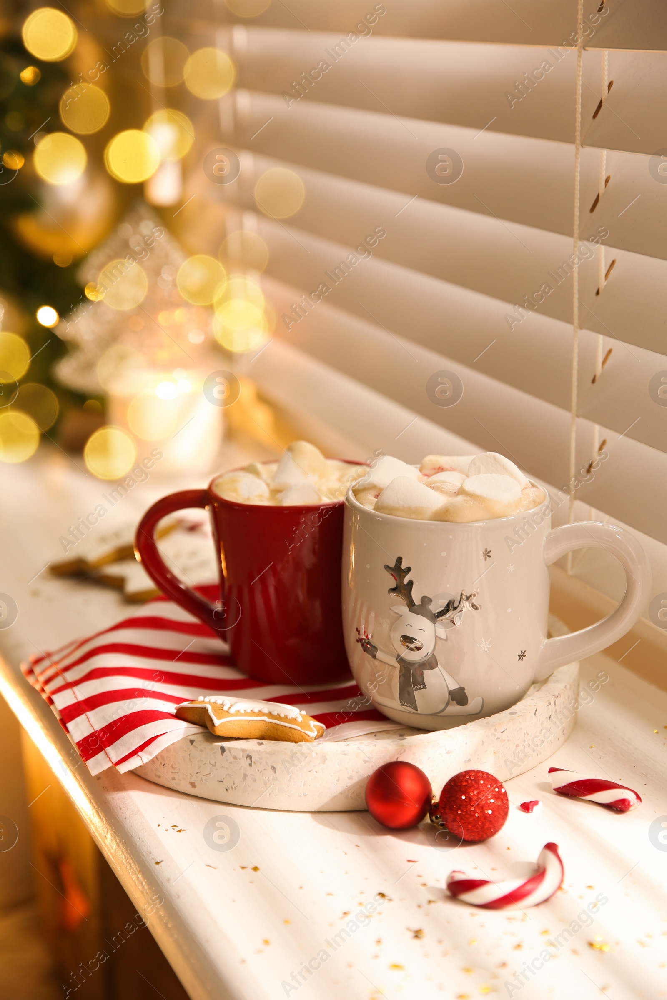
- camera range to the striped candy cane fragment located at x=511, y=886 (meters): 0.489
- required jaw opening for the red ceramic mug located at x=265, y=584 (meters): 0.106
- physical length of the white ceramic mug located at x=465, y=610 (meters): 0.121
